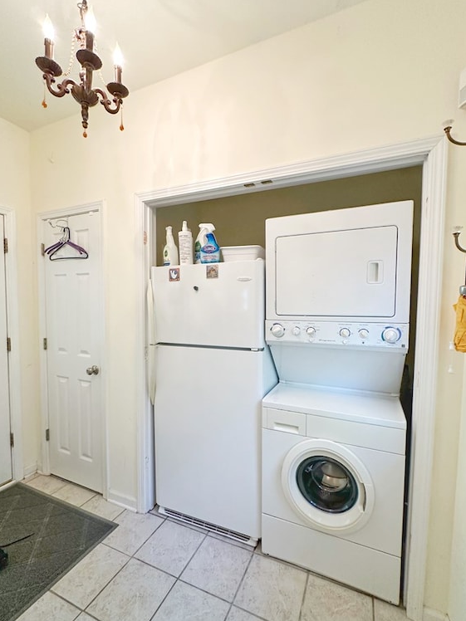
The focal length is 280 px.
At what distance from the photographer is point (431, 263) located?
1214 millimetres

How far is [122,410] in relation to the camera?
6.52ft

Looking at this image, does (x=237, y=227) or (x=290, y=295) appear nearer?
(x=290, y=295)

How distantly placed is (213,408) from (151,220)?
4.34 ft

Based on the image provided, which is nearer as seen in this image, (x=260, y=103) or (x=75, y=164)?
(x=260, y=103)

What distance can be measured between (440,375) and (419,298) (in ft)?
1.16

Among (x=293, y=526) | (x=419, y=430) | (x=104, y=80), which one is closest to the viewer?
(x=419, y=430)

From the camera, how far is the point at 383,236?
132 cm

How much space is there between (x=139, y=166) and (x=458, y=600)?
9.05 feet

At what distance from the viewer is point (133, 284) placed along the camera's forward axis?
193cm

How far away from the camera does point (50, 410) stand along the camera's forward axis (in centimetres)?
235

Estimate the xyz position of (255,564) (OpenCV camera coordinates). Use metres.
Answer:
(0.13, 1.42, 1.51)

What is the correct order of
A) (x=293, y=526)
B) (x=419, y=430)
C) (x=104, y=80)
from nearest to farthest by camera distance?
(x=419, y=430) < (x=293, y=526) < (x=104, y=80)

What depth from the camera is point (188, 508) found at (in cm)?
180

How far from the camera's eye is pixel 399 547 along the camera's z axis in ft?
4.15

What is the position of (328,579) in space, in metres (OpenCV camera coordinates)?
(0.51, 1.43, 1.42)

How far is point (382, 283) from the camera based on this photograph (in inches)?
51.9

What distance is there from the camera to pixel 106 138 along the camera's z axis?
2011 millimetres

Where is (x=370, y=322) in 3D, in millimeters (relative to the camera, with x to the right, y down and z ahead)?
(670, 60, 1338)

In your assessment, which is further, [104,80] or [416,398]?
[104,80]

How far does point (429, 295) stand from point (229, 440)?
1299 mm

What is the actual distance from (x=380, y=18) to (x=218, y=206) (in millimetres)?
1357

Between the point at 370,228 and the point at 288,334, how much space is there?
0.66m
